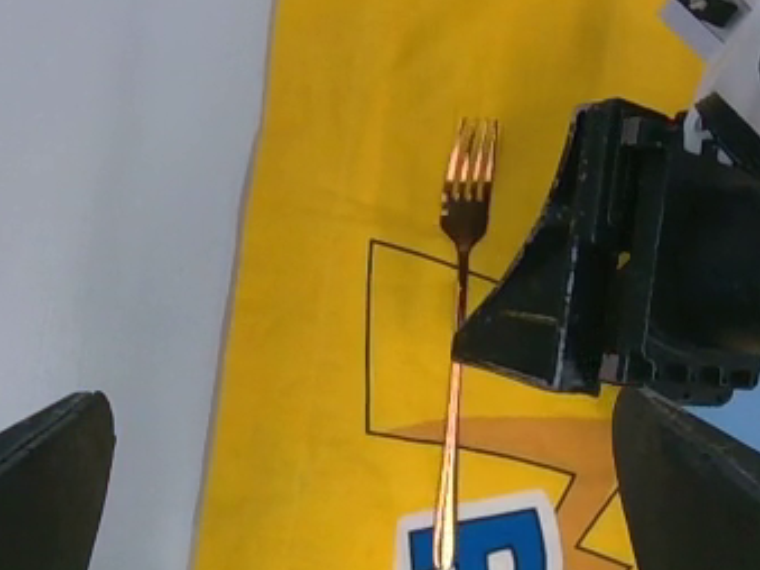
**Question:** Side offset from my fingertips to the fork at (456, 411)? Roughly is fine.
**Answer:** 46 mm to the right

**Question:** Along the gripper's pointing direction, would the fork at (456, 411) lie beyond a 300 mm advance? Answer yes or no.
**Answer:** no

